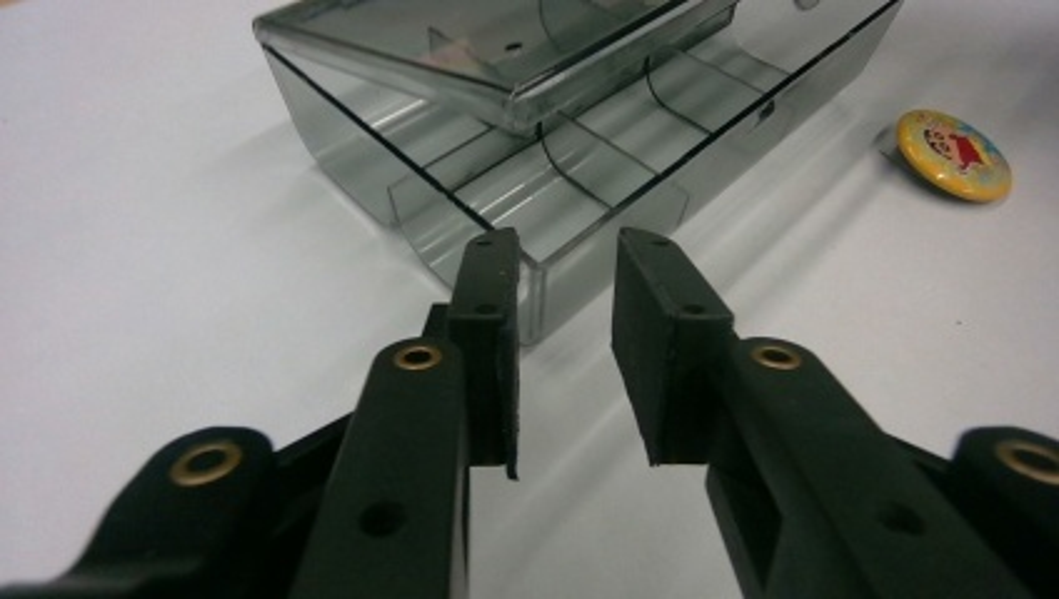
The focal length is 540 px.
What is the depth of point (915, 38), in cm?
25.5
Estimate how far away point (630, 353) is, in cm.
9.9
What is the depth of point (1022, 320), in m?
0.162
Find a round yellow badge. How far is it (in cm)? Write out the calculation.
Location: (947, 150)
Endpoints: (898, 128), (1009, 184)
Size in the image = √((1009 - 898)² + (184 - 128)²) = 124 px
Physical size ≈ 4.2 cm
Distance from the camera = focal length · physical size / size in the image = 540 · 4.2 / 124 = 18.3 cm
